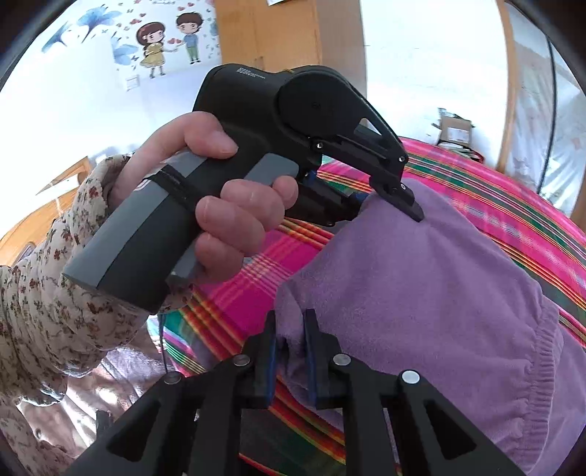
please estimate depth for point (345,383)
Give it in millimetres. 69
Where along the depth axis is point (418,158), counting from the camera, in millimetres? 391
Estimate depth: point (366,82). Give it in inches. 43.2
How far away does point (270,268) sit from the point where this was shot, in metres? 0.186
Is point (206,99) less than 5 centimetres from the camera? nope
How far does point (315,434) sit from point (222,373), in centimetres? 7.1
